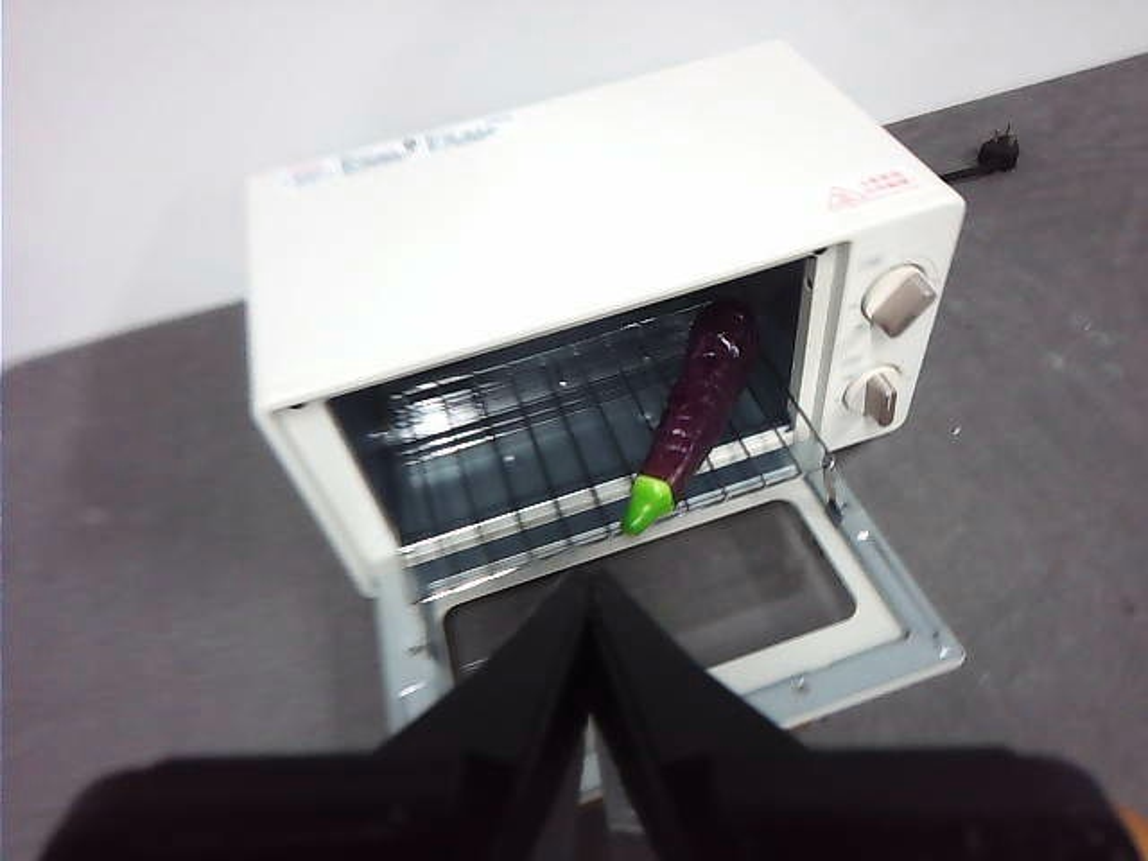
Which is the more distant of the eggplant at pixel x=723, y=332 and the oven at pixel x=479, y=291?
The eggplant.

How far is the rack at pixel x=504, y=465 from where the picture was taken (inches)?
22.0 inches.

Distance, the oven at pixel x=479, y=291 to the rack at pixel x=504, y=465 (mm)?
185 millimetres.

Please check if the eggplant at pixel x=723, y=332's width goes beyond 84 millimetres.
No.

